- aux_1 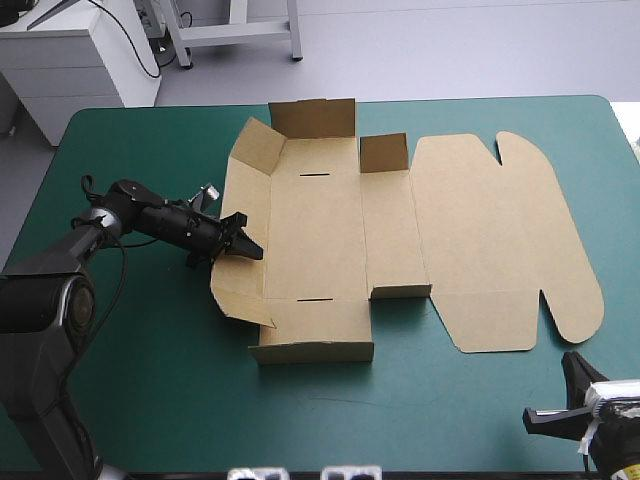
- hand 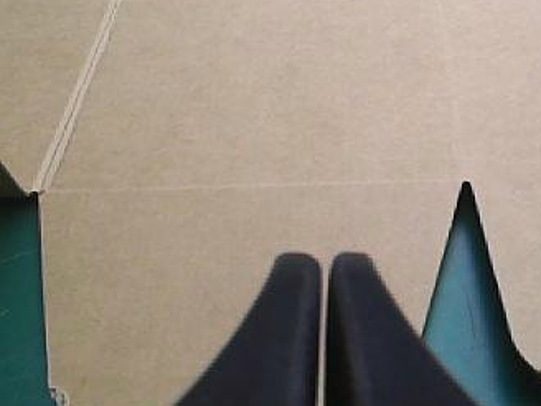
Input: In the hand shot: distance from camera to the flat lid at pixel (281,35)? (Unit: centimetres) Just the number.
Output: 43.1
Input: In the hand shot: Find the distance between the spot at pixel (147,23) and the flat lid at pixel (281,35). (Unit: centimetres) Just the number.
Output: 7.5
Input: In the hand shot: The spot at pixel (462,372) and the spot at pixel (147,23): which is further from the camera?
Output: spot at pixel (147,23)
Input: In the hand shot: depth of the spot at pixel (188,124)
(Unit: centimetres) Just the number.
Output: 38.6
